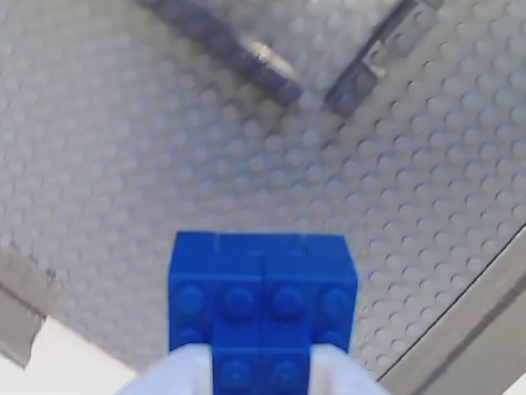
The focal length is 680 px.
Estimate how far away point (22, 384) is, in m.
0.262
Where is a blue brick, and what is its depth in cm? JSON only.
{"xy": [261, 297], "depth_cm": 12.0}
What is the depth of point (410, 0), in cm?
18.5
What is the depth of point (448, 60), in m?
0.195
